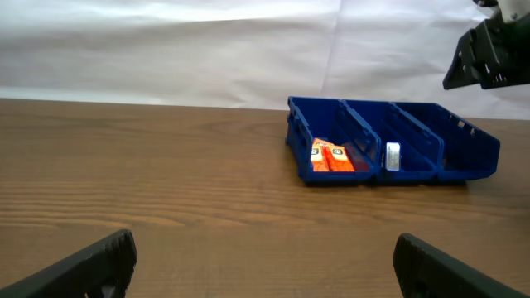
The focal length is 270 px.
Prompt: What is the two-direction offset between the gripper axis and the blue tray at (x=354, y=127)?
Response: right 12.7 cm; down 8.2 cm

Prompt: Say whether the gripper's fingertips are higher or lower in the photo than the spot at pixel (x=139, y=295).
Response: higher

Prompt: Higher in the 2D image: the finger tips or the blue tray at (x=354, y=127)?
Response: the blue tray at (x=354, y=127)

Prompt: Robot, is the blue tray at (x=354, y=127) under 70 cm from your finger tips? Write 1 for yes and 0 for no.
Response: 1

